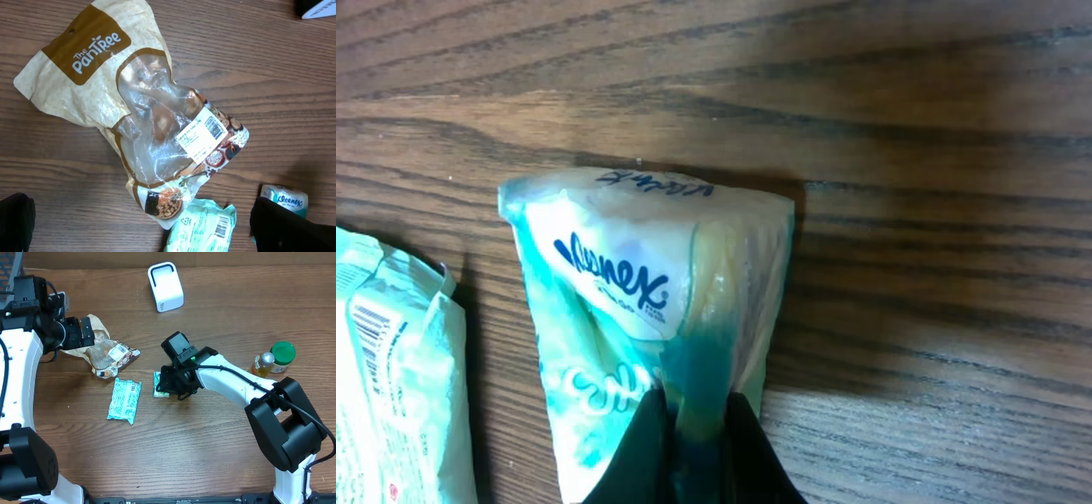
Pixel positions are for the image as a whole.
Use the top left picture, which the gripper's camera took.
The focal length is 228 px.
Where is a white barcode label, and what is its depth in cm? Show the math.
Position in the image: (204, 133)
Opposite edges: (186, 151), (218, 118)
Apparent span = sqrt((218 - 186)^2 + (151 - 118)^2) = 46 px
Physical span: about 4.8 cm
Depth = focal length * physical span / apparent span = 228 * 4.8 / 46 = 23.8 cm
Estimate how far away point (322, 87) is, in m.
0.30
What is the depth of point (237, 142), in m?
0.25
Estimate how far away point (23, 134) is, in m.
0.24
